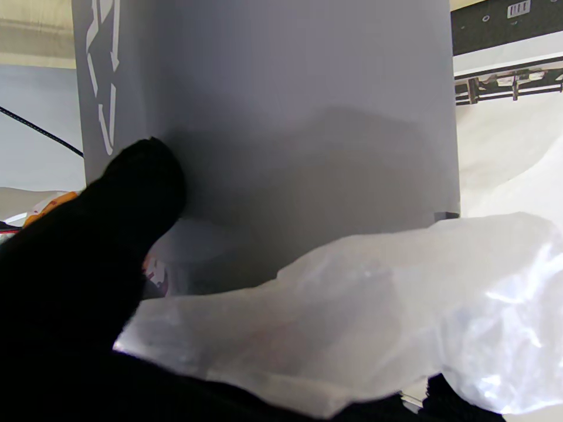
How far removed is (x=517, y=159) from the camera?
1.435 ft

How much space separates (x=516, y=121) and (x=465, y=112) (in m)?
0.064

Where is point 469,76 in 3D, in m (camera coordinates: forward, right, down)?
(0.476, 0.265, -0.191)

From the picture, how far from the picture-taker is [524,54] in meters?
0.432

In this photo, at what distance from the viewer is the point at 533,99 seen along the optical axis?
16.76 inches

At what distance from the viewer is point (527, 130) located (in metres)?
0.430

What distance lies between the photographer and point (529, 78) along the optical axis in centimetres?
42.8

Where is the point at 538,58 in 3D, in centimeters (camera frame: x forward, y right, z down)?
(42.1, 31.8, -18.9)

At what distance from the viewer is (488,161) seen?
1.510 ft

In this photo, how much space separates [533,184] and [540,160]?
0.101 feet

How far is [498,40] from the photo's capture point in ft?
1.480

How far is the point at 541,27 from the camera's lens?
418 millimetres

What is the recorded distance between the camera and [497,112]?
45.3 centimetres

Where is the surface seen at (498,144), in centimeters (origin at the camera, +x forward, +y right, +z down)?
(45.2, 28.8, -8.9)
